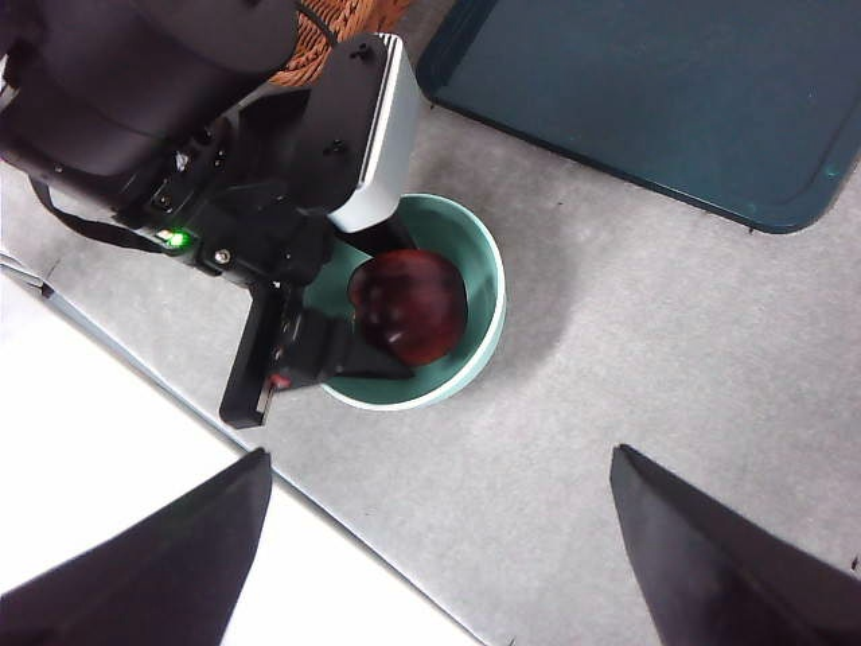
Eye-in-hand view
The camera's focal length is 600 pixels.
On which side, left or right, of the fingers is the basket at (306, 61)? left
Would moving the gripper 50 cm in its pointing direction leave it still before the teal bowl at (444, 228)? no
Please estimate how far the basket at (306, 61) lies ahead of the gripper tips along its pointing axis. 0.304 m
